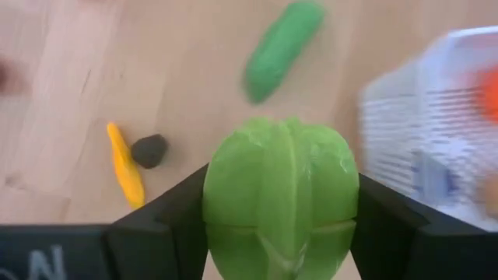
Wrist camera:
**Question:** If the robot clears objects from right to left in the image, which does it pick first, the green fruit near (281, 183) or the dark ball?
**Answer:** the green fruit

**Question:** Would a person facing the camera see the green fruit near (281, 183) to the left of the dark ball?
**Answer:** yes

